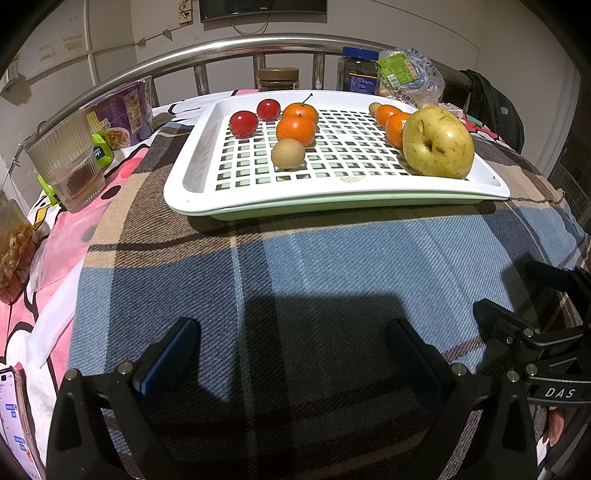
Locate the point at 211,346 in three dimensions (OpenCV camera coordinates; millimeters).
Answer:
(-41, 47, 104)

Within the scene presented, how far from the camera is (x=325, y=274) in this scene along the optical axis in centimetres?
13.1

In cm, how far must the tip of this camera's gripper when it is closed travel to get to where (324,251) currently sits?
4.3

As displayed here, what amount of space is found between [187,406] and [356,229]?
14.9 centimetres

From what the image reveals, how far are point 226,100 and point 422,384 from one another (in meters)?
0.361

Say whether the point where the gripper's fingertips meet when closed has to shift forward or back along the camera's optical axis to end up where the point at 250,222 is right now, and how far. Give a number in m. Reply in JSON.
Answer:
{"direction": "forward", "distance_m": 0.025}

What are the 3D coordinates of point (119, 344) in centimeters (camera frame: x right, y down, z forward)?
(-10.2, 5.3, 9.8)

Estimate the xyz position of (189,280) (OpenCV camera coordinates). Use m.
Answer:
(-0.061, 0.016, 0.126)

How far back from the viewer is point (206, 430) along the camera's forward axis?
7.7cm

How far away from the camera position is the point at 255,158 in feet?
0.618

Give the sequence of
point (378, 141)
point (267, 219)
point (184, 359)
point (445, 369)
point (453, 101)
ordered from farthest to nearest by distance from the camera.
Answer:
point (453, 101)
point (378, 141)
point (267, 219)
point (184, 359)
point (445, 369)

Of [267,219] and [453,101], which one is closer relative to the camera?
[267,219]

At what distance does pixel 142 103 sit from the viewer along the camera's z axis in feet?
0.760

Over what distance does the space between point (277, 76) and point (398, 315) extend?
374 millimetres

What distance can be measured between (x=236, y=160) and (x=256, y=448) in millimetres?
208

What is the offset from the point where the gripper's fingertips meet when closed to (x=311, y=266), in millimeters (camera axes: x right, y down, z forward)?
(11, -28, 4)

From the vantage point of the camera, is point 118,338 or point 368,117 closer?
point 118,338

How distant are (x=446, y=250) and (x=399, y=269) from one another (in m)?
0.050

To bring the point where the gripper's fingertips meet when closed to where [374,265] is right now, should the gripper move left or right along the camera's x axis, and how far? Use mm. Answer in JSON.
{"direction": "right", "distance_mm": 51}

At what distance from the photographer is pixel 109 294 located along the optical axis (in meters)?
0.114

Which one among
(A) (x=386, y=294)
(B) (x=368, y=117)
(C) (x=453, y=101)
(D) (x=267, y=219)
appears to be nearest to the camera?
(A) (x=386, y=294)

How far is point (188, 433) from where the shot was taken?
0.245ft

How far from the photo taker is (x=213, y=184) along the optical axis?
0.544 feet

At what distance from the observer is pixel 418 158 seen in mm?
157

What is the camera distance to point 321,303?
0.394 ft

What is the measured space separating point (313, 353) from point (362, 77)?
39.1 cm
